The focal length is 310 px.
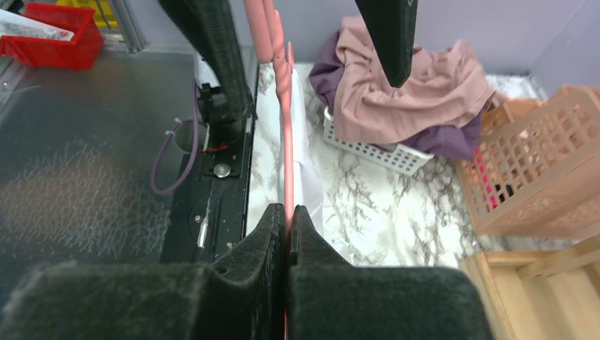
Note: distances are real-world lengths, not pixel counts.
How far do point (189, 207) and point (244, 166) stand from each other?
125 millimetres

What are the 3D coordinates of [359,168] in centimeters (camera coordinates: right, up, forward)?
(11.4, 0.7, 60.6)

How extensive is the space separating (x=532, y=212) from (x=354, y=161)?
0.992 ft

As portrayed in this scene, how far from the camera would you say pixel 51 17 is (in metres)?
0.69

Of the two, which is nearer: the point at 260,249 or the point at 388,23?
the point at 260,249

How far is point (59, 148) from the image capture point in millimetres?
573

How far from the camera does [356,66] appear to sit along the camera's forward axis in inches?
21.52

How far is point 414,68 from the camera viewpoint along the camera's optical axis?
53.7 cm

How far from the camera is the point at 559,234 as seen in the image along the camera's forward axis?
0.54 metres

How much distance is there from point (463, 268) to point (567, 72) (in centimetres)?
60.0

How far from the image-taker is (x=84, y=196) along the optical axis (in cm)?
52.6

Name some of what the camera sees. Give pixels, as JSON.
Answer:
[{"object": "pink hanger", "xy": [288, 142]}]

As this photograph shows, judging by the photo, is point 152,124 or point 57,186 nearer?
point 57,186

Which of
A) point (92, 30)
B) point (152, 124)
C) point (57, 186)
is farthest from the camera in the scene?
point (92, 30)

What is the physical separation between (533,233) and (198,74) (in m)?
0.63

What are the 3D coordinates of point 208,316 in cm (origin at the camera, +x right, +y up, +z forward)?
(-1.0, -1.6, 3.4)

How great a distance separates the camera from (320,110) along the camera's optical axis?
2.240 feet

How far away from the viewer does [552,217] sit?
18.94 inches
